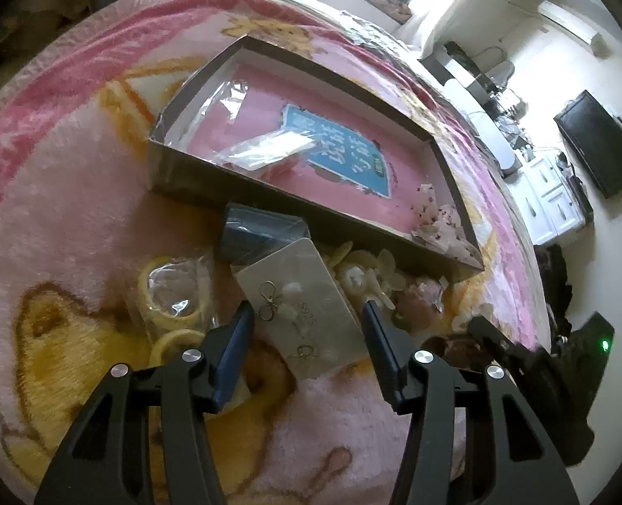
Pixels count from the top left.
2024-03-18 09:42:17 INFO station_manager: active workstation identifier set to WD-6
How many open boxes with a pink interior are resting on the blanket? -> One box
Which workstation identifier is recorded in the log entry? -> The recorded workstation identifier is WD-6.
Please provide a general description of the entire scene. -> A shallow open box with a pink interior rests on a soft, patterned pink blanket, with several small packaged items and accessories gathered beside it. Black gripper jaws extend into the view from the bottom. In the background, a room with white drawers and a dark screen on a pale wall is visible at a tilted angle.
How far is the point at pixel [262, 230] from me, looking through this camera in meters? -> 0.121
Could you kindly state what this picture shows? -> The picture shows black gripper jaws in front of an open box and assorted small accessories on a plush pink and yellow blanket.
